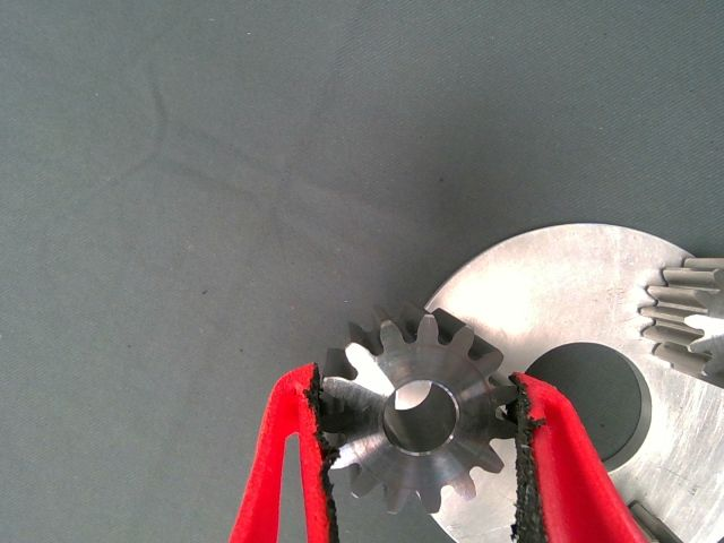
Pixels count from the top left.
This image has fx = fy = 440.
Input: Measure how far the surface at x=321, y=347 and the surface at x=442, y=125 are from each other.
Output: My estimate is 96 mm.
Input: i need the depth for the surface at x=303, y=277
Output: Maybe 168 mm.
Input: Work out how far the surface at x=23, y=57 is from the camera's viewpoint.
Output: About 169 mm.
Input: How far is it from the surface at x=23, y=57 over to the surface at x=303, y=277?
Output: They're about 138 mm apart.
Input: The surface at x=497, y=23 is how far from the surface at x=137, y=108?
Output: Approximately 139 mm.
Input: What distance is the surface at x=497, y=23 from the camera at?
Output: That's 161 mm.
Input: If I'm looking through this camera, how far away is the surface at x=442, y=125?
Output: Close to 163 mm.
